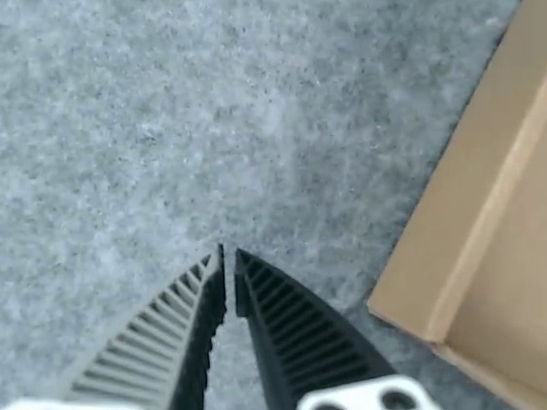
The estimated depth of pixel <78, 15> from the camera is 6 in.
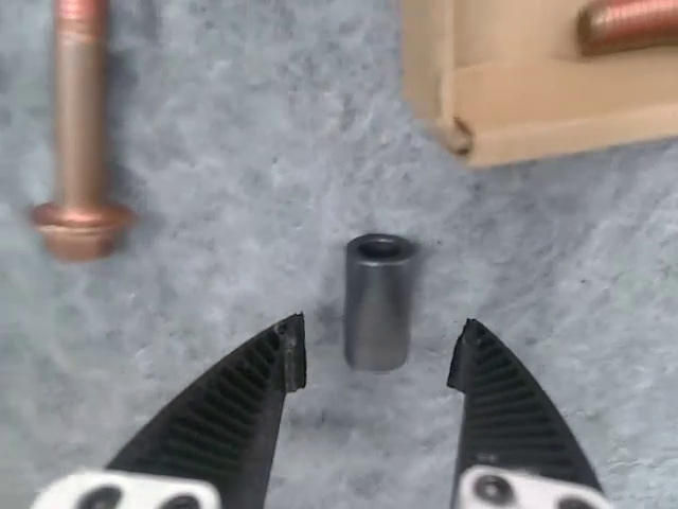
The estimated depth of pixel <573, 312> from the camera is 7 in.
